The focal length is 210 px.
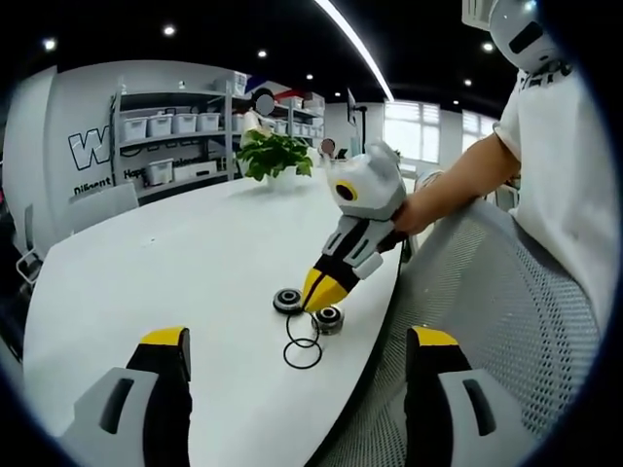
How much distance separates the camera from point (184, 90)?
5.211ft

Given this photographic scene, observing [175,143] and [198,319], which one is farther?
[175,143]

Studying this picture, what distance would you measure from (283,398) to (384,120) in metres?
6.168

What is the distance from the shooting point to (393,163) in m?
0.187

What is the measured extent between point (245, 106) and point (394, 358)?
353.1 cm

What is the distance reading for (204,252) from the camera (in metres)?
0.423

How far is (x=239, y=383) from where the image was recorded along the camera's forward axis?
0.167 m

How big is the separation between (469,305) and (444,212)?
0.150 meters

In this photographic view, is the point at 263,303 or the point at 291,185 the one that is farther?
the point at 291,185

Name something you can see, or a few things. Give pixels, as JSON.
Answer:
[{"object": "white short-sleeved shirt", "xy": [550, 136]}]

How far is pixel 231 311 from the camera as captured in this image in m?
0.266

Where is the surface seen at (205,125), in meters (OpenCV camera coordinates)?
(-1.186, -1.311, 1.978)

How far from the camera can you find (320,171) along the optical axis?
173.2 cm

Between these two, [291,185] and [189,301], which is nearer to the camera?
[189,301]

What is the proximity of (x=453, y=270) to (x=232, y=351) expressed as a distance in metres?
0.294

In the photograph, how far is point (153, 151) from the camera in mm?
1909

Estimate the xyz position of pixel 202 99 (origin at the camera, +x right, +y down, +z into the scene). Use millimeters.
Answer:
(-1371, -1823, 2040)

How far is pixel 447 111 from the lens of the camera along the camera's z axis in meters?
3.809
